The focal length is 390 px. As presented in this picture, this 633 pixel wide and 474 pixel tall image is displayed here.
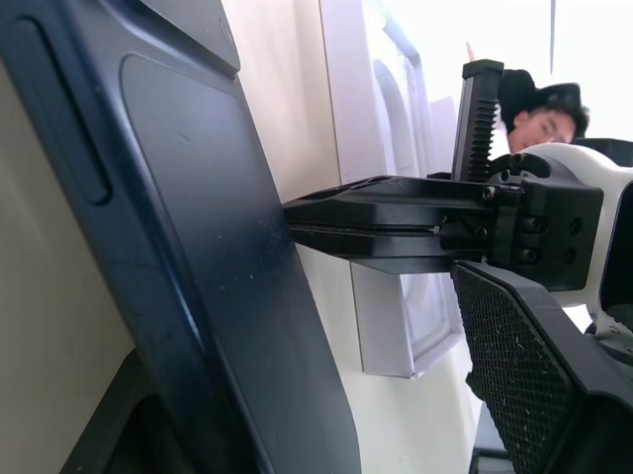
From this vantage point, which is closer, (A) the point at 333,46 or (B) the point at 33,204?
(B) the point at 33,204

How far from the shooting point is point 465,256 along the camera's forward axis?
13.3 cm

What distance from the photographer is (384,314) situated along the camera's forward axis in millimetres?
173

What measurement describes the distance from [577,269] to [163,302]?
0.418 feet

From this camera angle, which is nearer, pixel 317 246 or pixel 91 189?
pixel 91 189

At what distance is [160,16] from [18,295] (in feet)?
0.18

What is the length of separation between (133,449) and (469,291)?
0.08m

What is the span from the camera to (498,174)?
146 millimetres

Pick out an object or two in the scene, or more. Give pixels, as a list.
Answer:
- person [544, 110]

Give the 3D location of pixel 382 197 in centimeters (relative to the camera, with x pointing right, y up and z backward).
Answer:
(2.0, 1.3, -12.2)

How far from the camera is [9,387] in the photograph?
6.6 cm

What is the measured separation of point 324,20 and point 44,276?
168mm

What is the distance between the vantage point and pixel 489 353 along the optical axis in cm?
8.1

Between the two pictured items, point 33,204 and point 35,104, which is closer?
point 35,104

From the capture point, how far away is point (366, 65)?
17.6cm

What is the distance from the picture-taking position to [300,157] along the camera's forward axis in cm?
15.3

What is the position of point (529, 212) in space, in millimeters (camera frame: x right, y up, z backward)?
(65, 8, -119)

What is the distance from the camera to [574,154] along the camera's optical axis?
135mm
